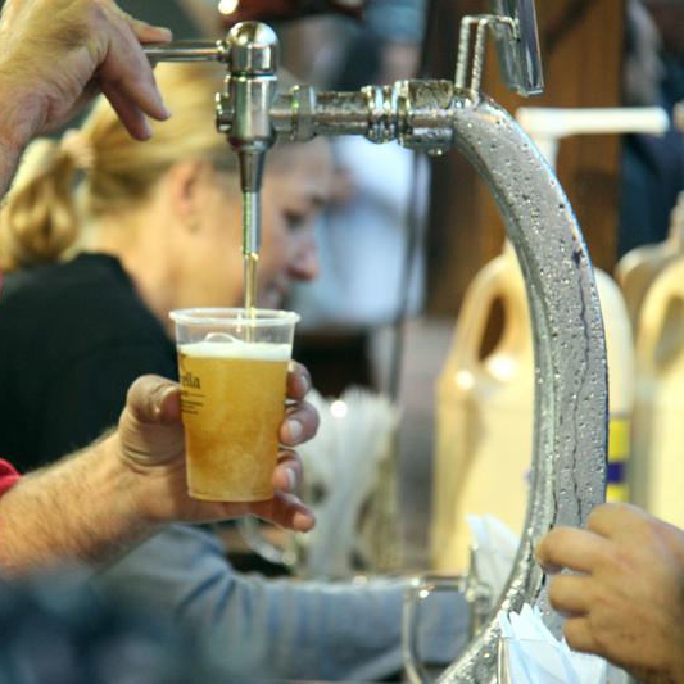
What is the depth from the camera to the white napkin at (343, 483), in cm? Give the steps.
Edge pixels: (362, 388), (316, 579)
Actual span parallel to the image plane ≈ 16.8 cm
Span in the image = sqrt((362 - 316)^2 + (579 - 388)^2) = 196 px
Focal length ≈ 3640 px
Distance = focal length * actual span / span in the image = 3640 * 16.8 / 196 = 312.0 cm
